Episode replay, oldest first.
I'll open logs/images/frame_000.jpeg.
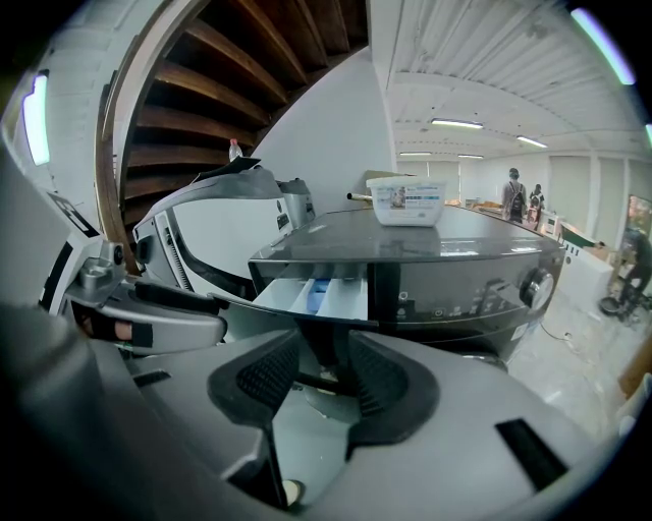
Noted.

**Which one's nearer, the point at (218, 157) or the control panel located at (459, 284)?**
the control panel located at (459, 284)

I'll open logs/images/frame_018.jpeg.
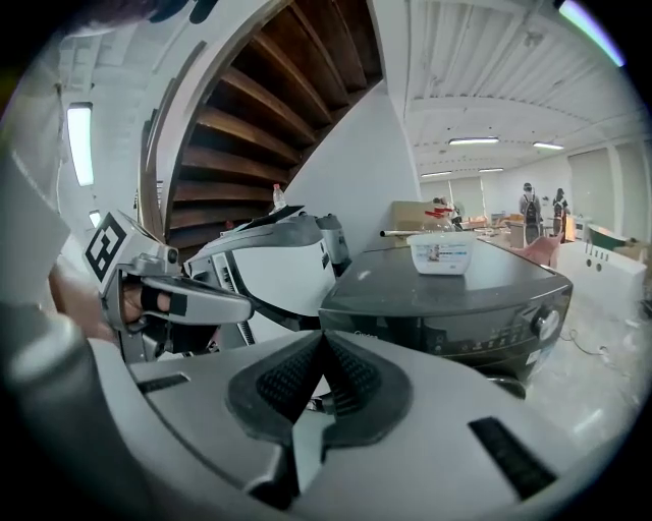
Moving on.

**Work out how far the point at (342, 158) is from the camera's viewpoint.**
1461 millimeters

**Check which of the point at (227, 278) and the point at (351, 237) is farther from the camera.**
the point at (351, 237)

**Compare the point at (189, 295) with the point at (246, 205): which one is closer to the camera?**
the point at (189, 295)

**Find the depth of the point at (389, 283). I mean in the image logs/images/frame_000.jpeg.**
178 millimeters

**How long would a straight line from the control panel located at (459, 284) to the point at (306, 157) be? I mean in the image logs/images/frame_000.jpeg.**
1638 millimeters

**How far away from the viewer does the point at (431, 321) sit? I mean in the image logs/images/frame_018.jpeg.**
219 millimeters

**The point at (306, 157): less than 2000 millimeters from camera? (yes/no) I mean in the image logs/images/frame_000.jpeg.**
yes

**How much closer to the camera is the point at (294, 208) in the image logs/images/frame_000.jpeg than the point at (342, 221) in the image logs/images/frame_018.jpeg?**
591 millimeters

